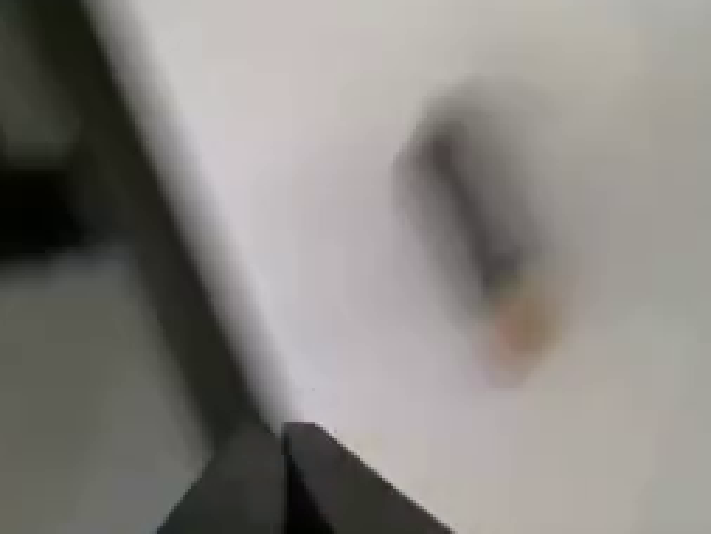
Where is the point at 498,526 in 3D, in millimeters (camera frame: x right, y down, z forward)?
(26, 49, 175)

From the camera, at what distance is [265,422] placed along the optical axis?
0.19 metres

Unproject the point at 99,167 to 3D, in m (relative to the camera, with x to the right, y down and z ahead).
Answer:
(-0.055, -0.022, 0.191)

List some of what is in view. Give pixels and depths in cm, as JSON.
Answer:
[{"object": "single battery", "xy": [476, 248], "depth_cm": 16.4}]

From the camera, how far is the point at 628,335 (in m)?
0.16

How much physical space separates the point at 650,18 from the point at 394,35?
0.04m

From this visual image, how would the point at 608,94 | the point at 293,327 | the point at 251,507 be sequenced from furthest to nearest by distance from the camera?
1. the point at 293,327
2. the point at 608,94
3. the point at 251,507

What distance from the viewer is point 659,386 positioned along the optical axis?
0.16 meters

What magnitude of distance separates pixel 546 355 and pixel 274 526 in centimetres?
9.9

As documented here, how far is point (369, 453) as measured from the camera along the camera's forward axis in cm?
18.2

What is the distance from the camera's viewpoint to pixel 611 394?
0.16 meters

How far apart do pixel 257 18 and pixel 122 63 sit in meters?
0.03

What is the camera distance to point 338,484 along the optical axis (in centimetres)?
8.3

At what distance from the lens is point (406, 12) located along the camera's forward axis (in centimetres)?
15.9

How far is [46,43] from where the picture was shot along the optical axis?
188 mm

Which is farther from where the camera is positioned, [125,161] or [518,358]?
[125,161]

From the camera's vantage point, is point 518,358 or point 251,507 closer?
point 251,507

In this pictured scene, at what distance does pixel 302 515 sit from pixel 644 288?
0.09 meters
